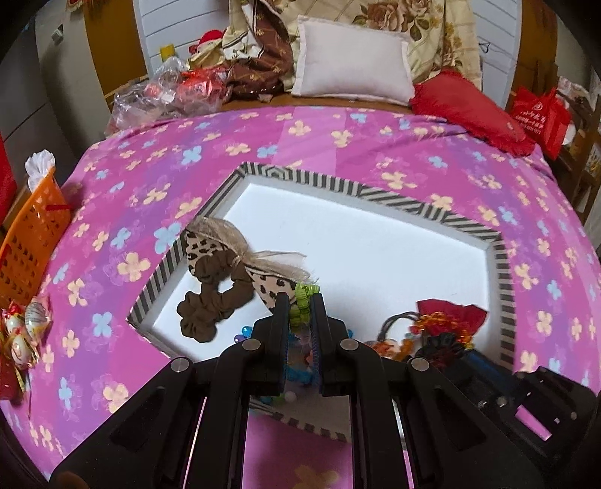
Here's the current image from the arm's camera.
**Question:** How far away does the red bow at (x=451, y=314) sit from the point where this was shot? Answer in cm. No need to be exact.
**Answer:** ~17 cm

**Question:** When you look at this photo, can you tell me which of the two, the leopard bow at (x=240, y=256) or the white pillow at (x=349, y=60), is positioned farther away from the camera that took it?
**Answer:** The white pillow

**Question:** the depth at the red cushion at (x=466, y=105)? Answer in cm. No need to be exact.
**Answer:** ~43 cm

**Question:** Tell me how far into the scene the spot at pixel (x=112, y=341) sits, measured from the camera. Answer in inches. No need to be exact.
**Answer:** ~7 in

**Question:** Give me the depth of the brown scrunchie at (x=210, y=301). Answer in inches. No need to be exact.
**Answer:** ~7 in

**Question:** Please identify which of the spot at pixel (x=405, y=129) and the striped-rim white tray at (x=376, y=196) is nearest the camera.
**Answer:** The striped-rim white tray at (x=376, y=196)

